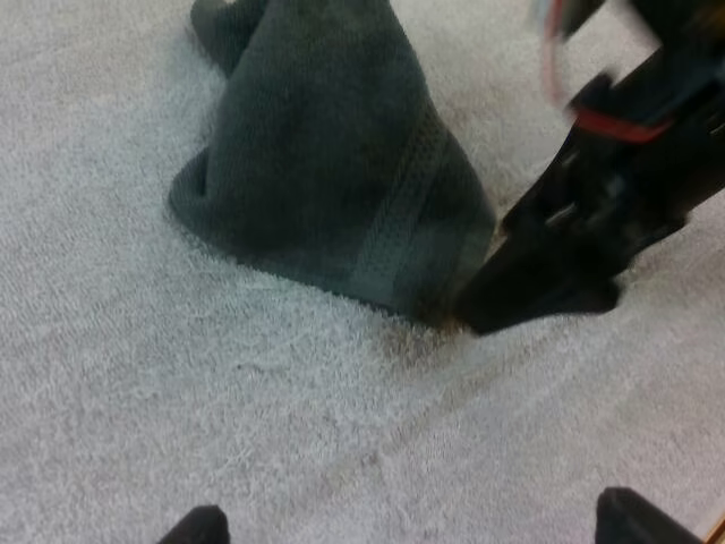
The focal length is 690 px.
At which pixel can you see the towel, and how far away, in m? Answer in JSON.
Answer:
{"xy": [329, 180], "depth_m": 0.356}

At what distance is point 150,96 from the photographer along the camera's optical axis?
1.335ft

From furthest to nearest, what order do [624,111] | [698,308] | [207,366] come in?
[698,308]
[207,366]
[624,111]

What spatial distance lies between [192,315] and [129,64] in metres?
0.17

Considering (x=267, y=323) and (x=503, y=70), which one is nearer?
(x=267, y=323)

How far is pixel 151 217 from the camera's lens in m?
0.37

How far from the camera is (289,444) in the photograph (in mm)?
340

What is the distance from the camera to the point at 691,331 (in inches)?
17.61

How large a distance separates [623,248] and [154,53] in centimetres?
30.2

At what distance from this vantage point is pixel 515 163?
0.47 m

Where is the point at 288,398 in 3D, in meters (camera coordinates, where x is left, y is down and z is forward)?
(0.045, 0.059, 0.350)

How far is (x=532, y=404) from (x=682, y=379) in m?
0.11

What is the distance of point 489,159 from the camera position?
46.4 cm

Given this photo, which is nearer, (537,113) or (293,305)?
(293,305)

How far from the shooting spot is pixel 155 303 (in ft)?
1.16

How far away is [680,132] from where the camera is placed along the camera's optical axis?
262mm

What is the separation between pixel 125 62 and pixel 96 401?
207 mm

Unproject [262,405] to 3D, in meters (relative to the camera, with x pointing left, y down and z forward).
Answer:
(0.057, 0.061, 0.345)
